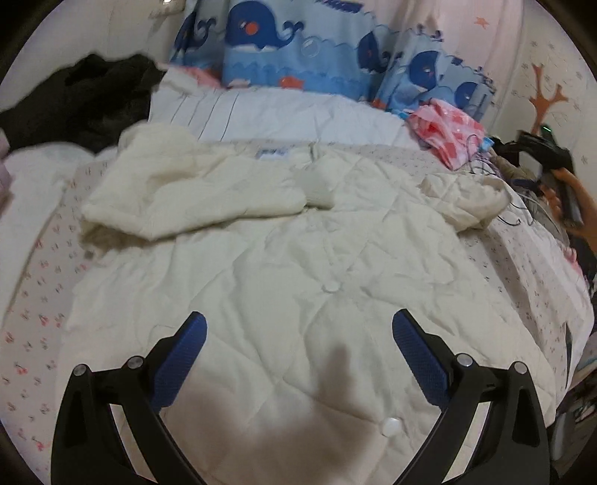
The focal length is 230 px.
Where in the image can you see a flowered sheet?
[37,299]

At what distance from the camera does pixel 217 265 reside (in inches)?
8.48

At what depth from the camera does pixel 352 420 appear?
0.413 feet

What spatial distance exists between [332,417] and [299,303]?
10.5 cm

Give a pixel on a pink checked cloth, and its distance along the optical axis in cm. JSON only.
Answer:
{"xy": [448, 134], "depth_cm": 60.9}

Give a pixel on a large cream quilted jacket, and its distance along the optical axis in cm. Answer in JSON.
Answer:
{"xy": [291, 261], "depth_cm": 23.9}

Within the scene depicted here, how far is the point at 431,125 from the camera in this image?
628 millimetres

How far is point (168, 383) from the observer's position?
6.5 centimetres

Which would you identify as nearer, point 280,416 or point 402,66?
point 280,416

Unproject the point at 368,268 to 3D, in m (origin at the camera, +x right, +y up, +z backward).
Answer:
(0.076, -0.022, -0.245)

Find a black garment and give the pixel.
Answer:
(75, 101)

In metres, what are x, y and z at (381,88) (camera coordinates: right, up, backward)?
(0.349, 0.683, -0.753)

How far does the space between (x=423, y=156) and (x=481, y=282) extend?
0.506 metres

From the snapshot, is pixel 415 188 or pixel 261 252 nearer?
pixel 261 252

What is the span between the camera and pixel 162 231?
8.52 inches

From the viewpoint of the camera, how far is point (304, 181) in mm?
328

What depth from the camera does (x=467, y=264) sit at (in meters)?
0.271

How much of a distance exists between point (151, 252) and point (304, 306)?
171mm

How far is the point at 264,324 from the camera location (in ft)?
0.594

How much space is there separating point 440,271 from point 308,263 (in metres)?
0.169

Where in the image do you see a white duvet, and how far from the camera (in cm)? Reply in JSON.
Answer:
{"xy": [261, 112], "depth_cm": 56.4}

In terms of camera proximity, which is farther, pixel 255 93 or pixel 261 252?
pixel 255 93
